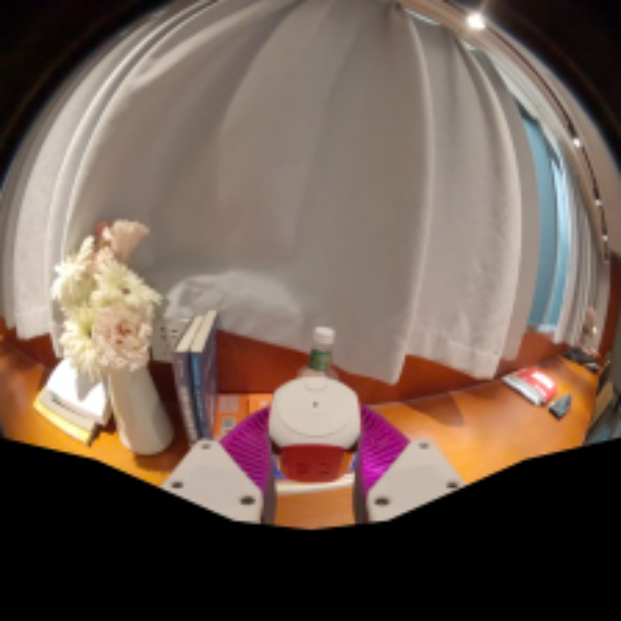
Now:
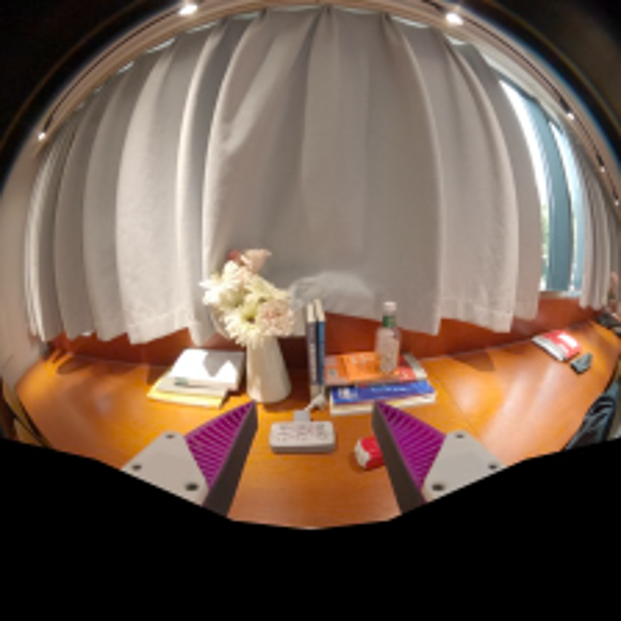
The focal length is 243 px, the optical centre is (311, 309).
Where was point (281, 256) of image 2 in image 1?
[172, 240]
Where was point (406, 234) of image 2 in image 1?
[364, 222]
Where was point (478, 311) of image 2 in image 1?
[453, 348]
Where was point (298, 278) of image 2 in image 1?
[189, 275]
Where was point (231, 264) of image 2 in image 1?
[88, 241]
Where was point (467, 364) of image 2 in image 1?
[428, 415]
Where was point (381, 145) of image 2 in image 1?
[347, 104]
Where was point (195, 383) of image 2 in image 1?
[67, 405]
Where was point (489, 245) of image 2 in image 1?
[480, 259]
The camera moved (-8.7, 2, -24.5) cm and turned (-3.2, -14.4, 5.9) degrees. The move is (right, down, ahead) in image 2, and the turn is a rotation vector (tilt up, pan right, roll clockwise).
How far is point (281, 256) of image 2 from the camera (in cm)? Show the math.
Match in image 1: (172, 240)
Lens distortion: too large to triangulate
Depth ≈ 68.8 cm
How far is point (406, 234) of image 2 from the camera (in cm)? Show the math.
Match in image 1: (364, 222)
Lens distortion: too large to triangulate
Depth ≈ 58.9 cm
